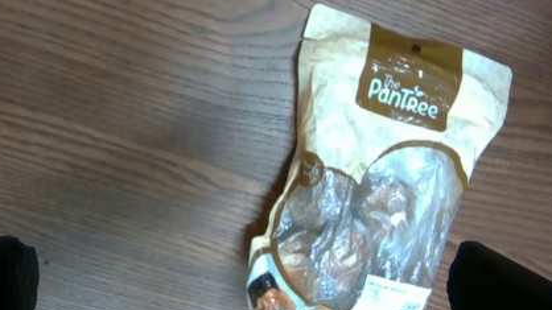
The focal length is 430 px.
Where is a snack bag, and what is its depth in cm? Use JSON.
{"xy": [404, 96], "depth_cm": 28.8}
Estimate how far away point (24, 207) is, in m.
0.29
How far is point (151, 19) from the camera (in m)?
0.29
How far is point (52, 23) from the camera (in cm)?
28.4
